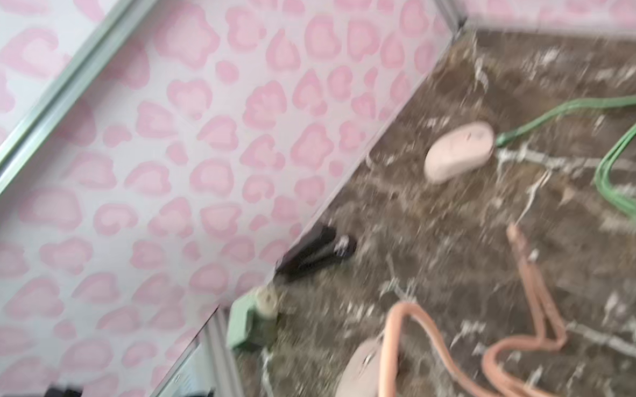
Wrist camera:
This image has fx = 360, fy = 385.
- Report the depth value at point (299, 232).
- 0.782 m.
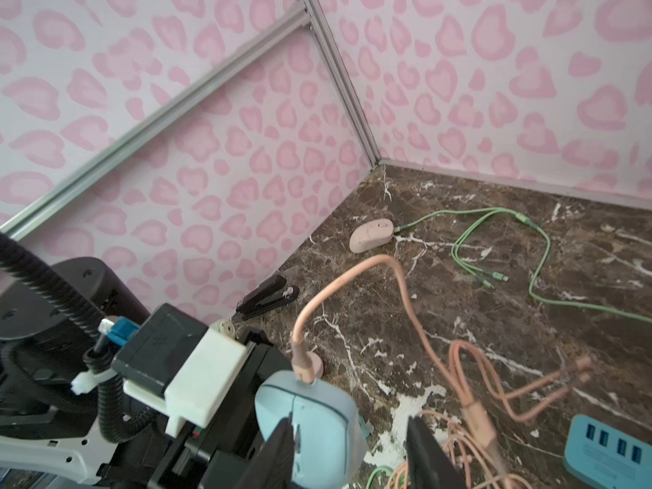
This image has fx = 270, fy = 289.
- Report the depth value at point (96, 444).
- 0.375 m.
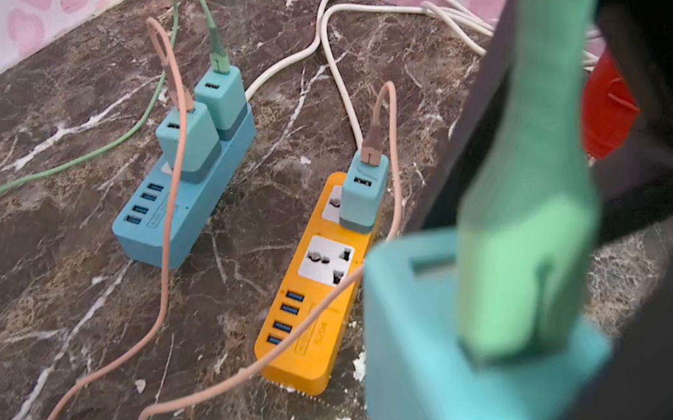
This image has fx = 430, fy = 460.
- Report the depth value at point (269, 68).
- 0.497 m.
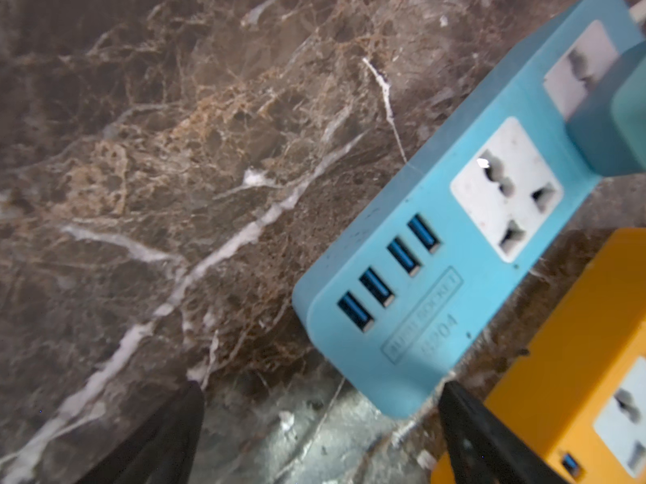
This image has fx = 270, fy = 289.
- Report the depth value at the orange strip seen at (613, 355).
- 0.107 m.
